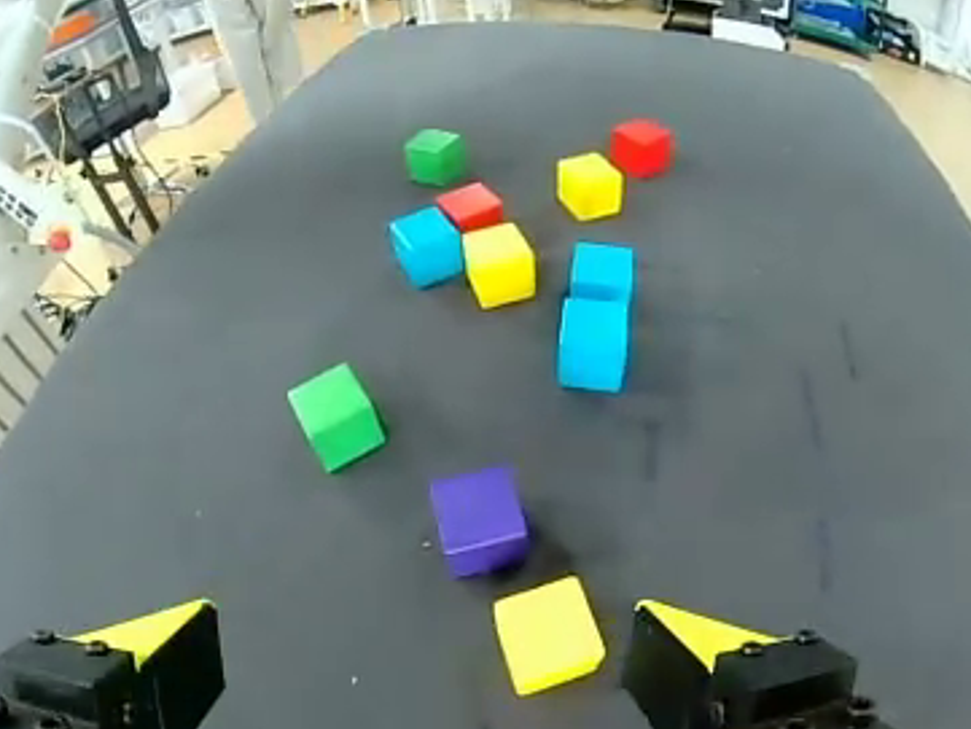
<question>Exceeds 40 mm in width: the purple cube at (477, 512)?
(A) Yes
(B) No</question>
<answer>B</answer>
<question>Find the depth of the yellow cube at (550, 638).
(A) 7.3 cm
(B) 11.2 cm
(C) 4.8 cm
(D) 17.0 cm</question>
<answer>D</answer>
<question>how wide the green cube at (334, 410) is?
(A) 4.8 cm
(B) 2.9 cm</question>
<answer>B</answer>
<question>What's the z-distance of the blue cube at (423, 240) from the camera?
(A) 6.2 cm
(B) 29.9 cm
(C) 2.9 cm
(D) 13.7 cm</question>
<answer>B</answer>
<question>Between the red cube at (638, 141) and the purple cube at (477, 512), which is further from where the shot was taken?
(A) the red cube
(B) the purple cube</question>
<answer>A</answer>
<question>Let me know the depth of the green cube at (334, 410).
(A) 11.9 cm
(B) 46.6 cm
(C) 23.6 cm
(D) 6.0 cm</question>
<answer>C</answer>
